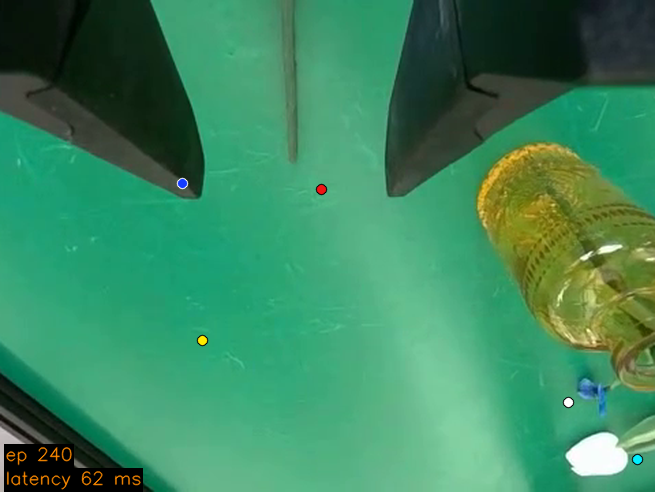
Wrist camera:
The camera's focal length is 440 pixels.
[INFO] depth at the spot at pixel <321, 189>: 248 mm.
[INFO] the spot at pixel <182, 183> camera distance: 95 mm.
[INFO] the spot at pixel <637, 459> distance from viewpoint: 409 mm.
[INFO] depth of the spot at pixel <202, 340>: 310 mm.
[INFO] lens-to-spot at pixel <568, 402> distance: 355 mm.
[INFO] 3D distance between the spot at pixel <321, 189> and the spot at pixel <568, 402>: 281 mm.
